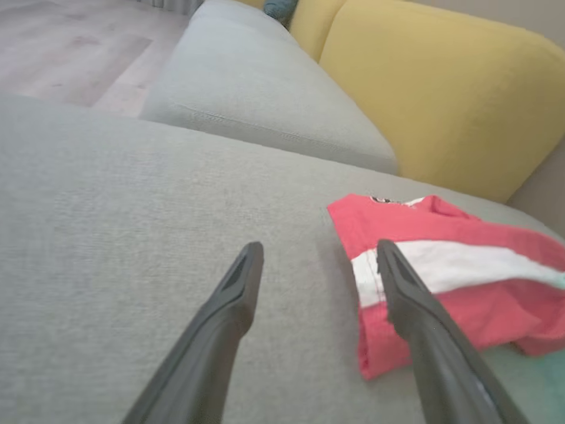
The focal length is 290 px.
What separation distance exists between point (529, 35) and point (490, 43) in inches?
3.02

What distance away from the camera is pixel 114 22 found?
2.085 m

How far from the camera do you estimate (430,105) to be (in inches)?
25.98

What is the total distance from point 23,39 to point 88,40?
30.2 centimetres

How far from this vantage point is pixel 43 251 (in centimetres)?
18.5

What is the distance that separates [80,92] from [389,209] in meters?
1.338

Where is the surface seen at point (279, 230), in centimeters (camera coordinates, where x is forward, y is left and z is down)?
(25.3, 0.2, 1.6)

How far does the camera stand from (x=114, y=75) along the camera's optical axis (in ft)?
4.551

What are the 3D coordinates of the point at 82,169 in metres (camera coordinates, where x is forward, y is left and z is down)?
(0.254, 0.163, -0.035)

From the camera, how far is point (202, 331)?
7.0 centimetres

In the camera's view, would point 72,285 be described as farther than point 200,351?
Yes

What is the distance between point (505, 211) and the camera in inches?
20.38

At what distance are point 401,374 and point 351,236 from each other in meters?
0.100

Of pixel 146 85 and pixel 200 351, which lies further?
pixel 146 85

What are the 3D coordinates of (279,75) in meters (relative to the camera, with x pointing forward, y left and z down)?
(0.751, 0.006, -0.349)

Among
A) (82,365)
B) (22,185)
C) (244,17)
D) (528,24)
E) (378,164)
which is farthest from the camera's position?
(244,17)

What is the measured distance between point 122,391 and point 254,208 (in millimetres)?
164

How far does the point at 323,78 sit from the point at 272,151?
0.742 meters

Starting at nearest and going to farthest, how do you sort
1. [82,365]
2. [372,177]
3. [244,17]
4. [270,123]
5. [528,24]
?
[82,365]
[372,177]
[270,123]
[528,24]
[244,17]

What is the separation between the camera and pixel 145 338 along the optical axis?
160 millimetres

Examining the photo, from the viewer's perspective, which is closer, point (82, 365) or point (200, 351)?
point (200, 351)

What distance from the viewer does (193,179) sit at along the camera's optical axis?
28.1cm

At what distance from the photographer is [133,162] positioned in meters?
0.279
